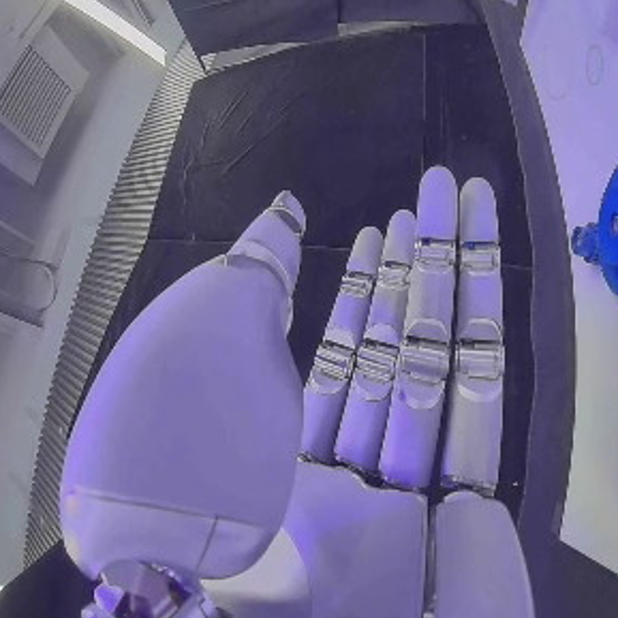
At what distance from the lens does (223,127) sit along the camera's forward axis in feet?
3.494

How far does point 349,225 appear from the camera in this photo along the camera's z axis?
2.586 feet

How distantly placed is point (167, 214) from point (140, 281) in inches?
9.70

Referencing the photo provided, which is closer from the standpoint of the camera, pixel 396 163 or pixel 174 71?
pixel 396 163

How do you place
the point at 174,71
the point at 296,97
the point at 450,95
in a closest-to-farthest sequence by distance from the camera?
the point at 450,95 → the point at 296,97 → the point at 174,71

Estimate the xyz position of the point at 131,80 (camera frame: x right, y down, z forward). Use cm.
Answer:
(-123.6, -131.8, 154.8)

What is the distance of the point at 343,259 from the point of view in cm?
76.5

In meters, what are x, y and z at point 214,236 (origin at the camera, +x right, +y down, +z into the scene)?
(-0.321, -0.200, 0.937)

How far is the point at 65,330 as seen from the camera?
122.6cm

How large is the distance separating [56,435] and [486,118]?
211.4 cm

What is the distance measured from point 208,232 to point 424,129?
761mm

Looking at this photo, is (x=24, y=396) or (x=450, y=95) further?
(x=24, y=396)

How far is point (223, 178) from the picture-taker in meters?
0.993

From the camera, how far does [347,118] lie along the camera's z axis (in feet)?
2.874

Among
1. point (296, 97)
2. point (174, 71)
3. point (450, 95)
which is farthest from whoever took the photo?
point (174, 71)

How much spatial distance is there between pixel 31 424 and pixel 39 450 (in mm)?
138

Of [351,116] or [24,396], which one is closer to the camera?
[351,116]

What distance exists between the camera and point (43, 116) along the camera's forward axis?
1145 millimetres

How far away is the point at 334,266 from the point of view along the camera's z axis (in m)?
0.771

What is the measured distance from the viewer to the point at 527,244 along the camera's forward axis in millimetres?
620

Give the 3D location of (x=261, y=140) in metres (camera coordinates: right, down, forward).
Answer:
(-0.165, -0.496, 0.974)

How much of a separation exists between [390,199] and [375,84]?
39.6cm

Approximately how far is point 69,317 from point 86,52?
1545 mm
